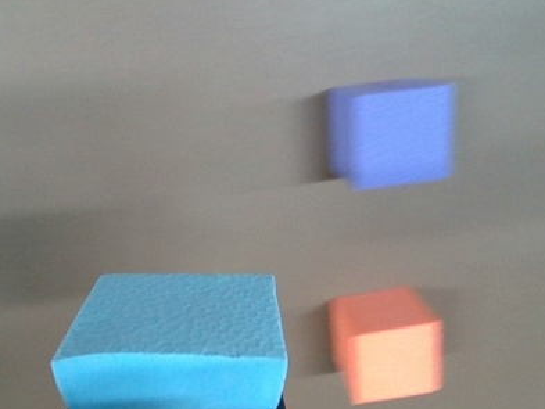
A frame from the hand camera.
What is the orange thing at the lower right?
A block
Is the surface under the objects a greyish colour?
Yes
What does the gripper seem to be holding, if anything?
A light blue block
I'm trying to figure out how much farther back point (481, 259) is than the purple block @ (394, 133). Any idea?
105 millimeters
